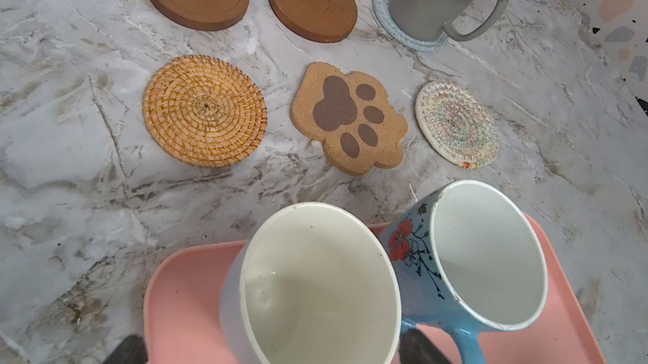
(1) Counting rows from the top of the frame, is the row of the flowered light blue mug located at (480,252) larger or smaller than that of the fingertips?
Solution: smaller
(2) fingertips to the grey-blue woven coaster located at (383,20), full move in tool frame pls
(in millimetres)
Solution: right: 138 mm; up: 20 mm; forward: 397 mm
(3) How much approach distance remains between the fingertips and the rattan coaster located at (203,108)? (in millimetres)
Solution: roughly 227 mm
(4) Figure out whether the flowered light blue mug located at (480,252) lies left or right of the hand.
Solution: right
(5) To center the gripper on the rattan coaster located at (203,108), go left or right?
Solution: left
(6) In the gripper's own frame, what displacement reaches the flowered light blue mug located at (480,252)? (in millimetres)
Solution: right: 143 mm; down: 82 mm; forward: 125 mm
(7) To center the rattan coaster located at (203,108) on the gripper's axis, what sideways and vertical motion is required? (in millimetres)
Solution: left: 59 mm; down: 23 mm
